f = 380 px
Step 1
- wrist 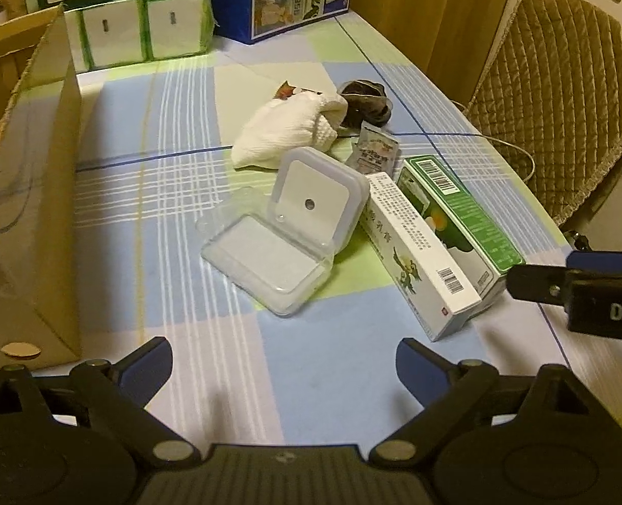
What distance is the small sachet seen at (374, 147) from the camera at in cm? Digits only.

33

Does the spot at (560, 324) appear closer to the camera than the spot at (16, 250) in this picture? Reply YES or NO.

NO.

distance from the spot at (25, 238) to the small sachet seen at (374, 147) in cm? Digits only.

28

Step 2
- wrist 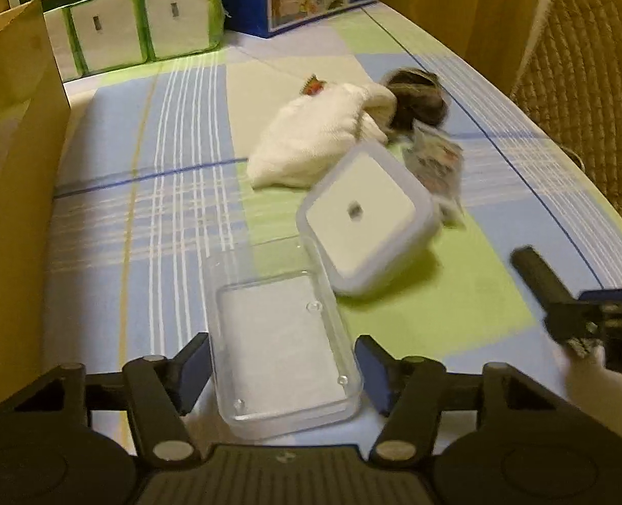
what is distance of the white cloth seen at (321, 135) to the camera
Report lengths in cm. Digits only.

22

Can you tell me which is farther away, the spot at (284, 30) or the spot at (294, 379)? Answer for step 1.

spot at (284, 30)

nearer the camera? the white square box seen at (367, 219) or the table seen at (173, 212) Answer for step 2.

white square box

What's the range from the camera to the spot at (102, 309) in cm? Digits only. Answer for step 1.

23

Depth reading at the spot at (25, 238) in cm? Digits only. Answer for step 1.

15

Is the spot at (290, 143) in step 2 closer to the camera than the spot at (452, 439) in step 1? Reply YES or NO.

NO.

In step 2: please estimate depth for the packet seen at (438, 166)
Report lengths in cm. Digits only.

24

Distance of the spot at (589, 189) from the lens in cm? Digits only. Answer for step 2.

28

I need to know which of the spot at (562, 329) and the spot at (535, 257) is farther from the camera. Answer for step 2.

spot at (535, 257)

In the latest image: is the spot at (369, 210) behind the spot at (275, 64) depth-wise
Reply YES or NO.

NO.

